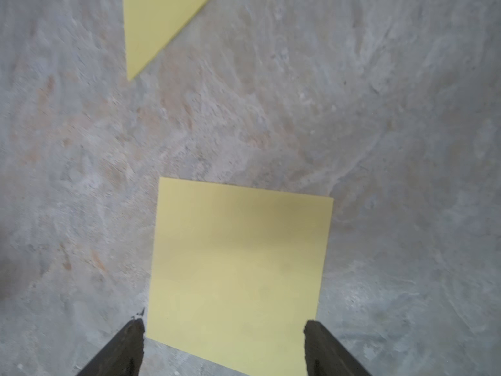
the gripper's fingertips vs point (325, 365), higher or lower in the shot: higher
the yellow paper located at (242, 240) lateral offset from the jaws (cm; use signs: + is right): +1.5
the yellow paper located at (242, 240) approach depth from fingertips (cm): 8.9
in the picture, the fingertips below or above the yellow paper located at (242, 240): below
